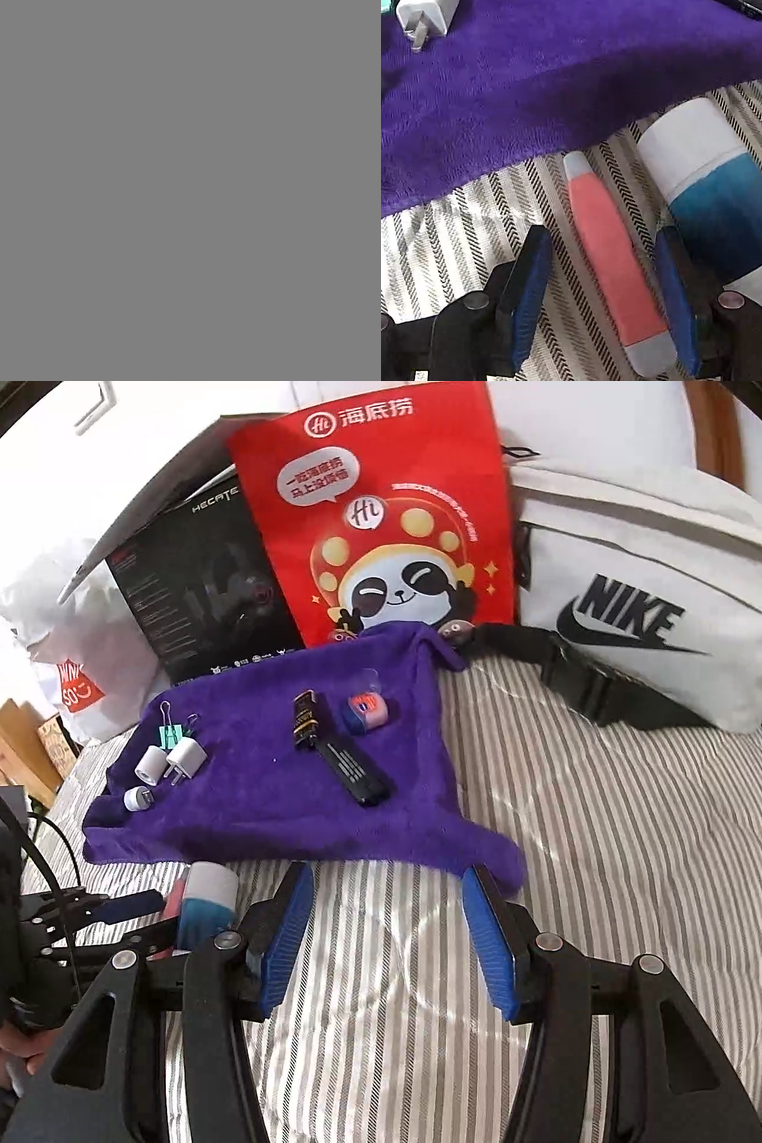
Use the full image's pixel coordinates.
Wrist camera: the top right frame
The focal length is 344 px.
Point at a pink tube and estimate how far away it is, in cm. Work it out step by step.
Location: (617, 252)
Opposite edges: (593, 272), (636, 255)
Size in pixels = √((636 - 593)² + (272 - 255)²) = 46 px
Actual size ≈ 1.6 cm
Depth = focal length × actual size / size in pixels = 344 × 1.6 / 46 = 12.0 cm
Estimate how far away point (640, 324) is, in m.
0.103
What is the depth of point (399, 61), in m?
0.156
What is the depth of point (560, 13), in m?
0.178
